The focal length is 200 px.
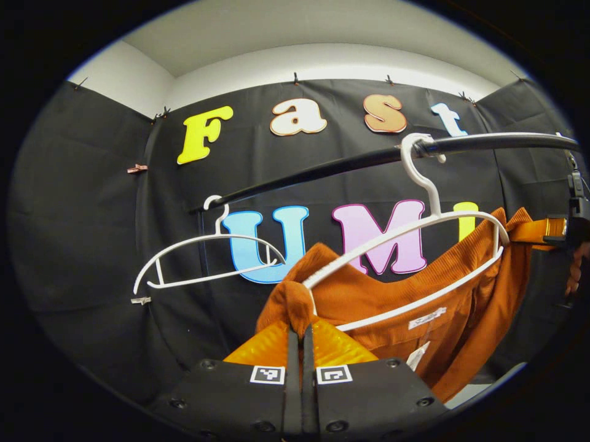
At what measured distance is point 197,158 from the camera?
2.597ft

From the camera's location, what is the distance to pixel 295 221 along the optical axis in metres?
0.680

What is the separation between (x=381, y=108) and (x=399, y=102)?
0.447 ft

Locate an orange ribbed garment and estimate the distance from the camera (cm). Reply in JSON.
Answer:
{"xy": [397, 294], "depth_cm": 16.3}

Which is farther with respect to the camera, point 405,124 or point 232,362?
point 405,124

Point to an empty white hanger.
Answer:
[196, 243]

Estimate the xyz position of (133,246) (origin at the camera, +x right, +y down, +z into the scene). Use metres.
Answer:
(-0.775, 0.133, 0.695)

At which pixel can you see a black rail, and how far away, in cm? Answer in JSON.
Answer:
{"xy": [336, 169], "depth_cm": 21.9}

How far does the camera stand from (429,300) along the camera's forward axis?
0.148 m

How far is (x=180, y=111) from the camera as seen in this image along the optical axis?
2.882 ft

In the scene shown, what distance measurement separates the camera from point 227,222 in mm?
730

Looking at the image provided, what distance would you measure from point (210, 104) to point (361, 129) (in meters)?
0.840

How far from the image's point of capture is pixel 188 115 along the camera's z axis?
85.9 cm

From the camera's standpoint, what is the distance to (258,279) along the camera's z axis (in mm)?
659

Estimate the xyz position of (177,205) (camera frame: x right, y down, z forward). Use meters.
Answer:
(-0.531, -0.083, 0.777)

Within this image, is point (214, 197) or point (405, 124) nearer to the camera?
point (214, 197)

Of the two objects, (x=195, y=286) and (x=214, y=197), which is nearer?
(x=214, y=197)

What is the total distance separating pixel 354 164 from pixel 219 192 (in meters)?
0.677

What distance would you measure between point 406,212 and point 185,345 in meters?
1.252

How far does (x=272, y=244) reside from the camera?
2.290ft
